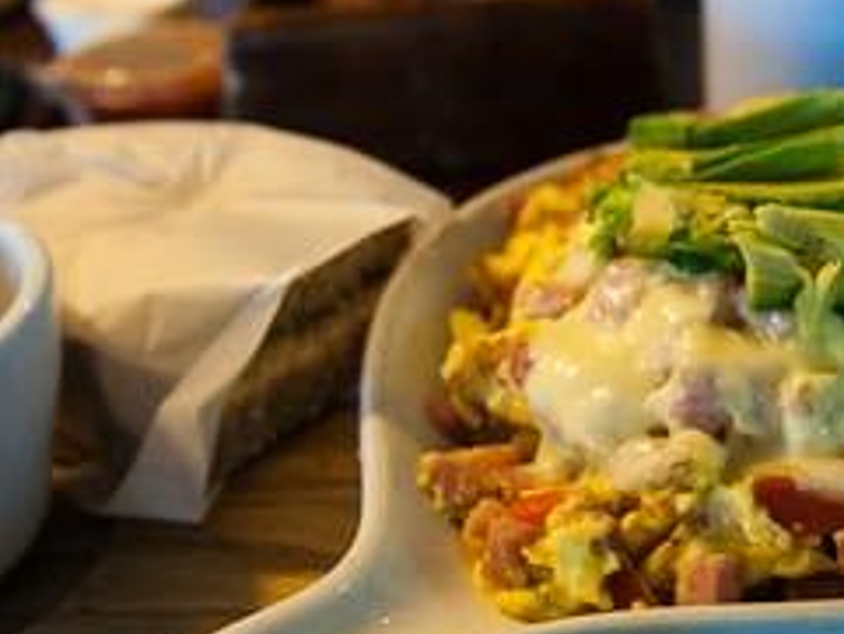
Operator: Depth reading at the skillet food pile? Answer in a sentence.
Robot: From where the picture was taken, the skillet food pile is about 42.0 centimetres away.
Operator: What's nearer the camera in this picture, the spot at pixel column 292, row 460 or the dark object on table at column 450, row 54? Answer in a sentence.
Robot: Between the spot at pixel column 292, row 460 and the dark object on table at column 450, row 54, the one closer to the camera is the spot at pixel column 292, row 460.
Operator: Of the spot at pixel column 835, row 387 and the spot at pixel column 355, row 246, which sits deeper in the scene? Answer in a sentence.
Robot: Of the two, the spot at pixel column 835, row 387 and the spot at pixel column 355, row 246, the farther is the spot at pixel column 355, row 246.
Operator: what is distance of the spot at pixel column 443, row 373 to the camera
Answer in a sentence.
Robot: The estimated depth of the spot at pixel column 443, row 373 from the camera is 47.2 centimetres.
Operator: Report the point-to-point distance between the skillet food pile at column 810, row 380 and the dark object on table at column 450, row 54. Answer in a sentence.
Robot: distance from the skillet food pile at column 810, row 380 to the dark object on table at column 450, row 54 is roughly 23.5 centimetres
